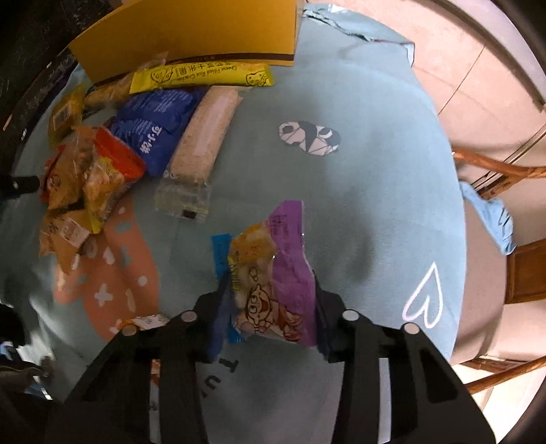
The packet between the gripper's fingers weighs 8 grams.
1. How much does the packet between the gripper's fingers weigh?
8 grams
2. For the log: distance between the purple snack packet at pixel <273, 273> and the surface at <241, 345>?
Roughly 2.4 inches.
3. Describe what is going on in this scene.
A dark gripper is reaching toward a shiny, colourful wrapped packet on a table with a blue-grey cloth. More wrapped items lie in a group toward the left, and part of a yellow-orange box is at the top. A tiled floor and some wooden pieces can be seen off to the right.
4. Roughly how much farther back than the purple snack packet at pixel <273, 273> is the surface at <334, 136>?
Roughly 2.5 inches.
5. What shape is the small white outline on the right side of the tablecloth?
It is a heart shape.
